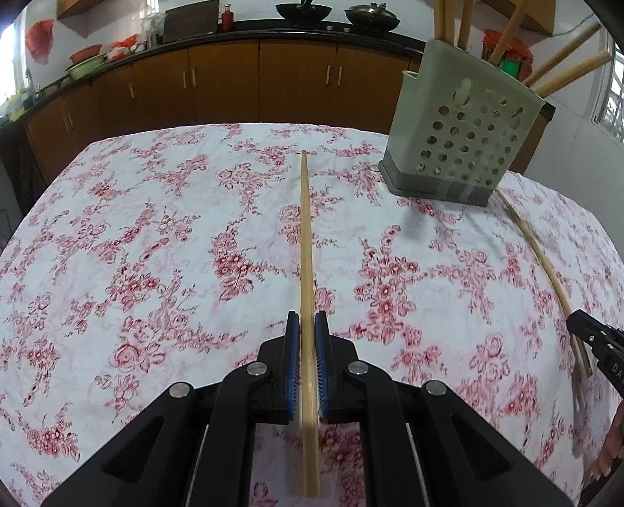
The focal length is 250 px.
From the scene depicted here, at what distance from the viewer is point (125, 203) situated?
18.0 cm

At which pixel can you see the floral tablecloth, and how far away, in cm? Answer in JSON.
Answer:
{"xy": [144, 235], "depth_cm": 15.8}

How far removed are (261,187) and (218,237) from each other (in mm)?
64

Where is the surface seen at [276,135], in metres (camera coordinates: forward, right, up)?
(0.273, -0.042, 0.140)

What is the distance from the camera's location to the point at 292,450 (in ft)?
0.290

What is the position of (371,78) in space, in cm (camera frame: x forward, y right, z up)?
(104.0, 30.8, 89.8)

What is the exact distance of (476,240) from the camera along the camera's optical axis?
0.192 metres

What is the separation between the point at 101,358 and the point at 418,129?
0.269m

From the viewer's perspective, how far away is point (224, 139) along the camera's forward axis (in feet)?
0.857

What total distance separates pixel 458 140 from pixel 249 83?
126.1 cm

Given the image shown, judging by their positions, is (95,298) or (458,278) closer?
(95,298)

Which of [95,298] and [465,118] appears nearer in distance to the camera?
[95,298]

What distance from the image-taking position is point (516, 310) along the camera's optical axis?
0.146 meters

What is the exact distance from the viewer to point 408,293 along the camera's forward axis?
15.0 cm

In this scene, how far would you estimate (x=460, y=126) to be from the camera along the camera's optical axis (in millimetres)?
160

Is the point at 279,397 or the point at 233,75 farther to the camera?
the point at 233,75

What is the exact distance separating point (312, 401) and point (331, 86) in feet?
4.460

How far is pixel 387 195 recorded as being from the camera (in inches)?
8.45
